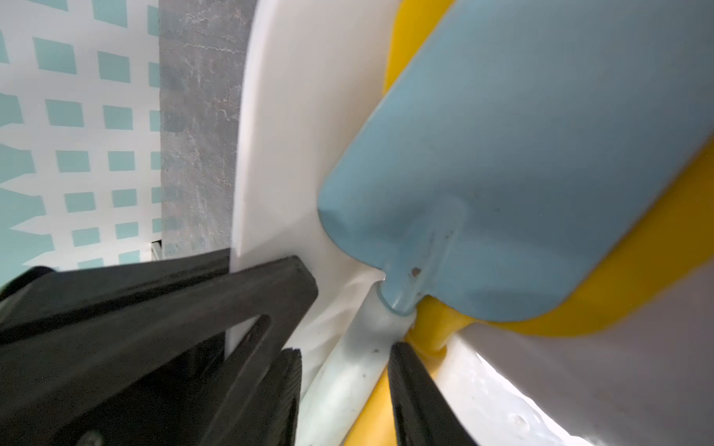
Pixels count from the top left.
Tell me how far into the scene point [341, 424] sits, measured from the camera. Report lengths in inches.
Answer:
roughly 4.1 inches
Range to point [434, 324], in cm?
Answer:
roughly 9.7 centimeters
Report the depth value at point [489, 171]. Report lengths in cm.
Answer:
roughly 7.4 centimeters
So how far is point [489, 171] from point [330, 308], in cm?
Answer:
roughly 7.1 centimeters
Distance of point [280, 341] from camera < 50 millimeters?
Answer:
no
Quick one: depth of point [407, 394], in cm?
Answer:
roughly 7.9 centimeters
